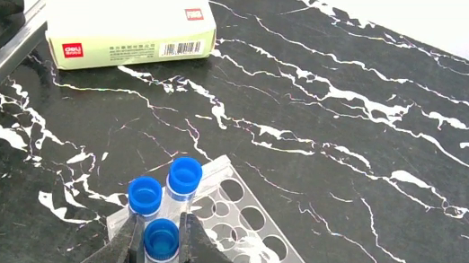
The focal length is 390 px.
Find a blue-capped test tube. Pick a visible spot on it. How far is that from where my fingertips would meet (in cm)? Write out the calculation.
Where the fingertips would meet: pixel (162, 222), depth ≈ 14.9 cm
Blue-capped test tube: pixel (186, 172), depth ≈ 14.8 cm
Forward = object depth - fingertip depth = 14.8 - 14.9 = -0.1 cm
Right of the fingertips ≈ 0.9 cm
Down from the fingertips ≈ -1.9 cm
Straight-line distance = √(forward² + right² + down²) = √((-0.1)² + 0.9² + (-1.9)²) = 2.1 cm
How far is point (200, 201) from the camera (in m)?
0.234
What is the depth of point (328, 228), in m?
0.244
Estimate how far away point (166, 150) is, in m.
0.257
